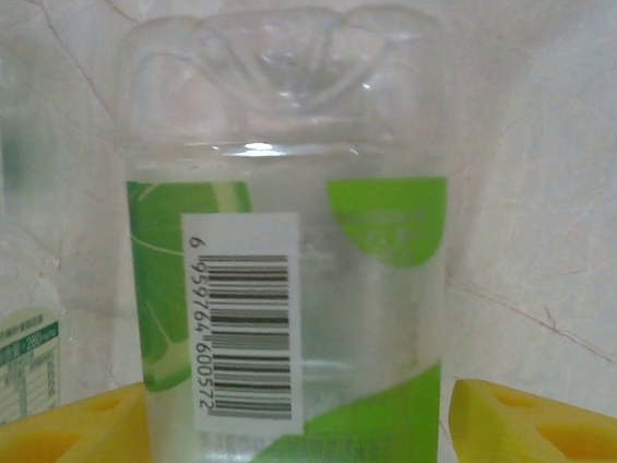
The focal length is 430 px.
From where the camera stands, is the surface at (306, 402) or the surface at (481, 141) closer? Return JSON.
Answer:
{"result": "surface at (306, 402)"}
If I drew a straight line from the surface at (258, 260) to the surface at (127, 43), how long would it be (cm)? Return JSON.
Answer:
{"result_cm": 9}
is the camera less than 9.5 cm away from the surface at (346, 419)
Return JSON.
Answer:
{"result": true}
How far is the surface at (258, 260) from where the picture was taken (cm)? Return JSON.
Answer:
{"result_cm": 7}
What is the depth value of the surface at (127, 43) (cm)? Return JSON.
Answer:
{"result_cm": 12}
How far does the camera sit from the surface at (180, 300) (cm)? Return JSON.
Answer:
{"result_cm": 7}
